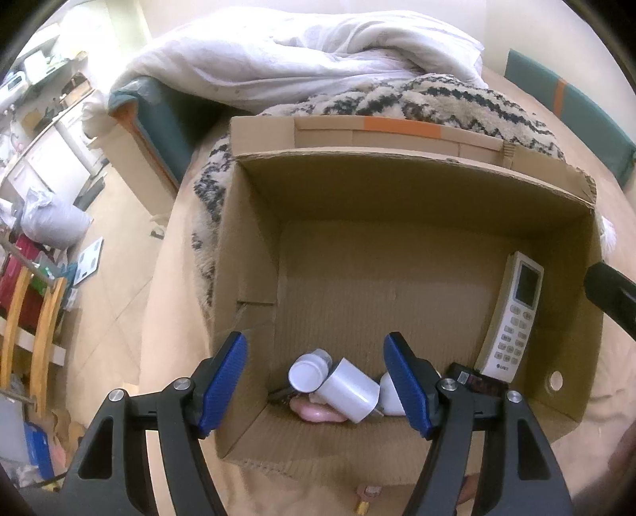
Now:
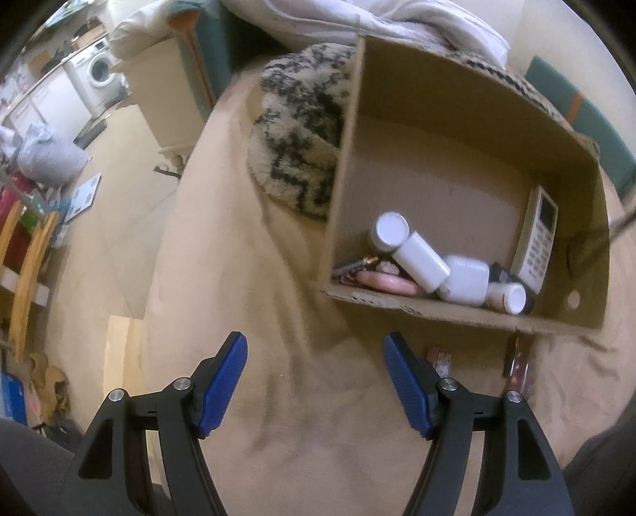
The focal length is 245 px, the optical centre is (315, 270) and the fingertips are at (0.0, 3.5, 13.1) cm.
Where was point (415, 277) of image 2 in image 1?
[339, 411]
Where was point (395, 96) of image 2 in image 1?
[310, 201]
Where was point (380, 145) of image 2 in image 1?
[308, 256]
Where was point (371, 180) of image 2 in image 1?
[299, 301]
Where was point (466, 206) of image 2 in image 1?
[416, 307]
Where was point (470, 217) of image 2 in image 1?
[420, 320]
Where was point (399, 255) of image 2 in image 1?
[320, 393]
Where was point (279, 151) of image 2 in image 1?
[209, 280]
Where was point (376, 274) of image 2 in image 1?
[302, 406]
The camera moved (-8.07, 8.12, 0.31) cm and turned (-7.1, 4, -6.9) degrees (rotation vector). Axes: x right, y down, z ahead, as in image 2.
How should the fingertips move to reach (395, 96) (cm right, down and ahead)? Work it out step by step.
Same point in image 1: (310, 201)
Lens distortion: too large to triangulate
Depth by eye ≈ 17.1 cm
Right of the camera ≈ 7.2 cm
Down from the camera ≈ -15.7 cm
Offset = (right, down, depth) - fingertips = (7.2, -15.7, 17.1) - (0.0, 3.5, 13.1) = (7.2, -19.2, 4.0) cm
Between the fingers? no
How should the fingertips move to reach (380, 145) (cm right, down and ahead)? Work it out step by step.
Same point in image 1: (308, 256)
Lens distortion: too large to triangulate
Depth by eye ≈ 21.2 cm
Right of the camera ≈ 6.4 cm
Down from the camera ≈ -12.2 cm
Offset = (right, down, depth) - fingertips = (6.4, -12.2, 21.2) - (0.0, 3.5, 13.1) = (6.4, -15.7, 8.1) cm
Between the fingers? no
